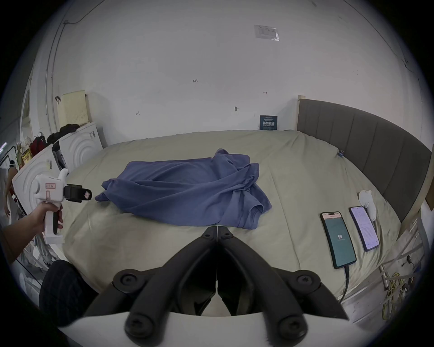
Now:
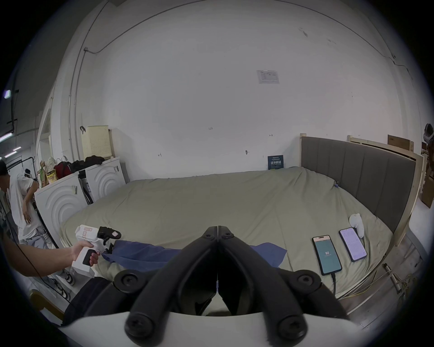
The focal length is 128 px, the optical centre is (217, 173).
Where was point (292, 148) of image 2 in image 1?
[288, 110]
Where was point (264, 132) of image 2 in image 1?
[258, 88]
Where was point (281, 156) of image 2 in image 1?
[275, 117]
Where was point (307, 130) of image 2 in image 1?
[306, 94]
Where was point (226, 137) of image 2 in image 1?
[213, 90]
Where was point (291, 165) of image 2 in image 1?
[286, 128]
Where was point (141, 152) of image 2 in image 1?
[118, 112]
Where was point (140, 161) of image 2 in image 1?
[117, 123]
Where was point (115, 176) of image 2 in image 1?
[92, 142]
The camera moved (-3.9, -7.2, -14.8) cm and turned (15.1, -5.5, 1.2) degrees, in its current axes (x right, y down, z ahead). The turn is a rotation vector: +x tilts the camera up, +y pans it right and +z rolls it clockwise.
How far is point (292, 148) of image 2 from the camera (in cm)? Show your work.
Same point in image 1: (288, 110)
Lens distortion: too large to triangulate
Estimated depth ≈ 121.7 cm
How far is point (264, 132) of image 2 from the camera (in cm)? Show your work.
Same point in image 1: (258, 88)
Lens distortion: too large to triangulate
Estimated depth ≈ 121.6 cm
